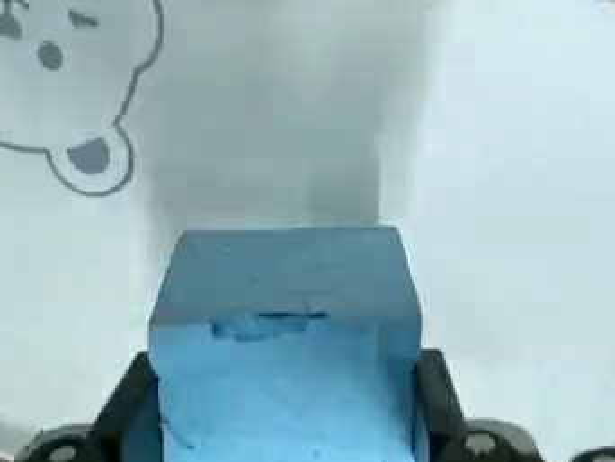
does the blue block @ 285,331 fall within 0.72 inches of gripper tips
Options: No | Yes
No
